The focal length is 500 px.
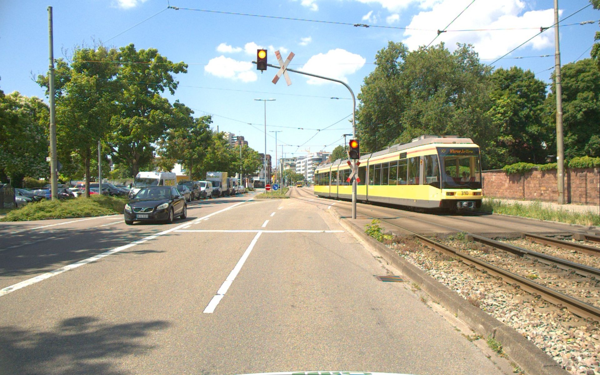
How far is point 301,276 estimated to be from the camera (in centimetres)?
857

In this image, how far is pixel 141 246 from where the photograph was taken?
12.3 m

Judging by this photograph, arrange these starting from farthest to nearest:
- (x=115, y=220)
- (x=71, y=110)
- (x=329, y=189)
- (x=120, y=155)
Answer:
(x=329, y=189) → (x=120, y=155) → (x=71, y=110) → (x=115, y=220)

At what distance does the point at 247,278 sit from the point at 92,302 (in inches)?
99.5

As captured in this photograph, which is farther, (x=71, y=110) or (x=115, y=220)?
(x=71, y=110)

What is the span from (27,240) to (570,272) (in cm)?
1424

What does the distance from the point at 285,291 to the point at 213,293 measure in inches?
40.0

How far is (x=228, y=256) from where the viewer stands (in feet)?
35.1

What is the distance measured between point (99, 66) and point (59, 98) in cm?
293

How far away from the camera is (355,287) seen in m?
7.70

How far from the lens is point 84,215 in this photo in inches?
1048

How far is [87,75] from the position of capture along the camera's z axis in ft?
99.9

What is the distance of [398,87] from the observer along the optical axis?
6170cm

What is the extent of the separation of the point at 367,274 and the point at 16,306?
5.39 m

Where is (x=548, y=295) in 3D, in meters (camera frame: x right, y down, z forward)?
(3.25, 1.41, 6.73)

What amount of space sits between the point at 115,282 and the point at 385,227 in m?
9.69

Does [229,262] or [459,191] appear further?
[459,191]

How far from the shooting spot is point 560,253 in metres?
11.1

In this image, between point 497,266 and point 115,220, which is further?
point 115,220

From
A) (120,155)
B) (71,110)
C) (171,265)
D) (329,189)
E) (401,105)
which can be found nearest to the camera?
(171,265)

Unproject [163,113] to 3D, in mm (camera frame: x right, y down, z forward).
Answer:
(-12253, -5876, 43768)

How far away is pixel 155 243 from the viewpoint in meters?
13.0

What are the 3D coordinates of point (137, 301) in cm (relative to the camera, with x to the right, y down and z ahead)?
(-218, 146, 658)
